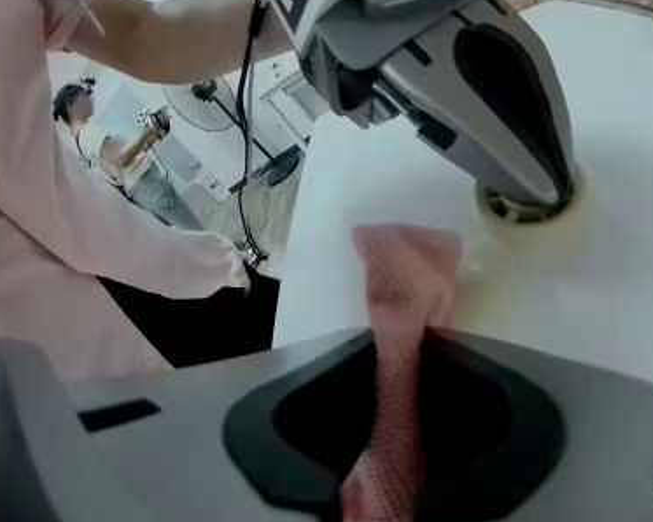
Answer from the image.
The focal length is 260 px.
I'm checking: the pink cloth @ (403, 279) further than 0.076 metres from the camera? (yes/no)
yes
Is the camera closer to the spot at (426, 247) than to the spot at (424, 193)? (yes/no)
yes
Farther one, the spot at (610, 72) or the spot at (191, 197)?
the spot at (191, 197)
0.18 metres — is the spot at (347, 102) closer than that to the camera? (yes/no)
yes
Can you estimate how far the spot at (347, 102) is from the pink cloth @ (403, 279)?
approx. 0.095 metres
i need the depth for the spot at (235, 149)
approx. 2.670 metres
